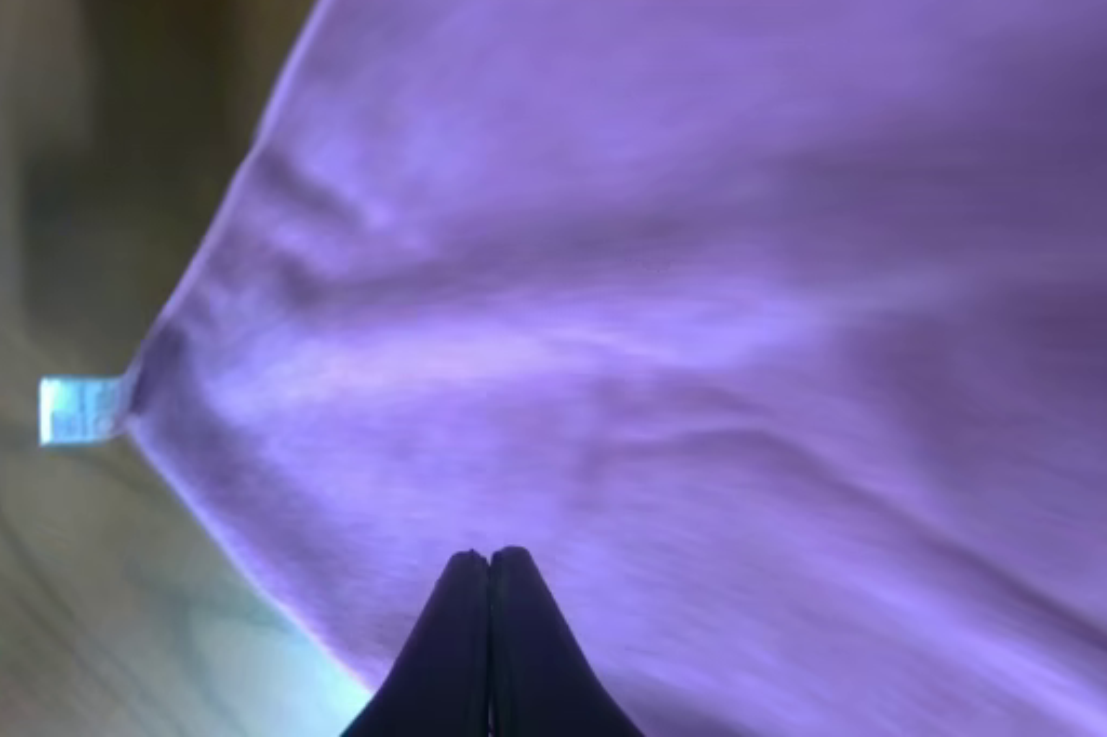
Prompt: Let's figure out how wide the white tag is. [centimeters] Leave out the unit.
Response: 2.4

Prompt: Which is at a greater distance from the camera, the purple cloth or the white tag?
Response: white tag

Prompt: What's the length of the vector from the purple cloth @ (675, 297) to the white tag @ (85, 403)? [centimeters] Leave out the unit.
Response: 21.0

